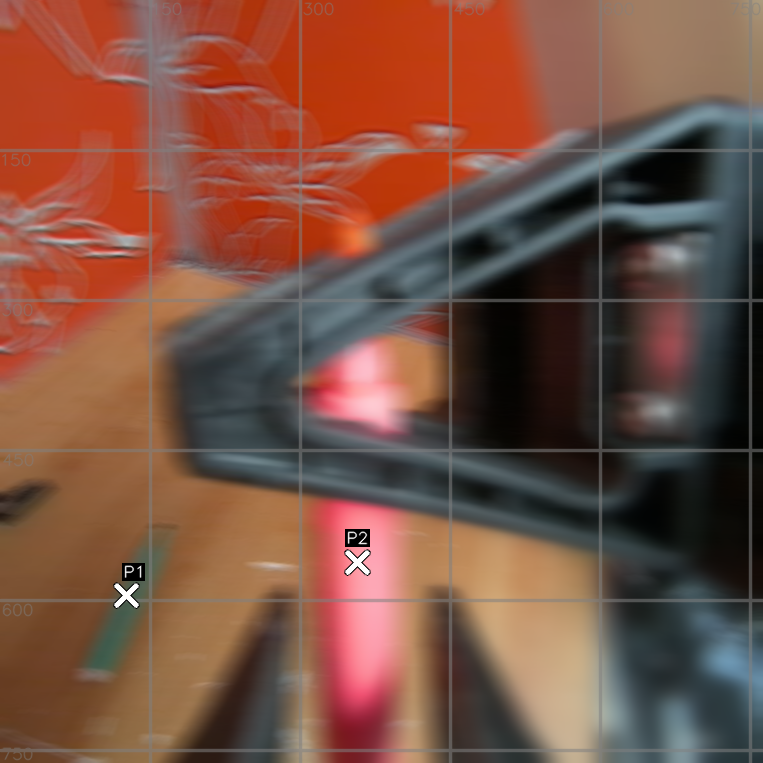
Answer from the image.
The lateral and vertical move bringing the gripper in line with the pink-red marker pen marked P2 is 0.1 cm to the right and 2.1 cm up.
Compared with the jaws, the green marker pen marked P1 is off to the left.
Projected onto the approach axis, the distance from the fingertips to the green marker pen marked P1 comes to 18.9 cm.
